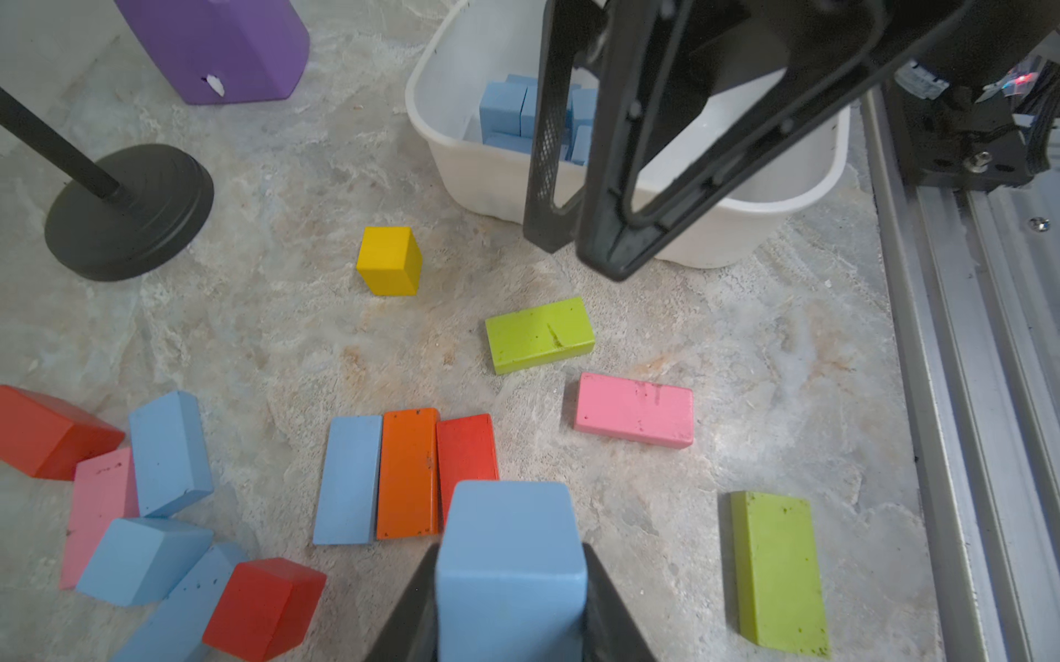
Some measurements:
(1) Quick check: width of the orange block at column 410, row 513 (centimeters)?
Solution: ~2.9 centimeters
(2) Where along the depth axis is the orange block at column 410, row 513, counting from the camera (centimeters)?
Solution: ~17.9 centimeters
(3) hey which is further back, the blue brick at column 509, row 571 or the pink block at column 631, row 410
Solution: The pink block
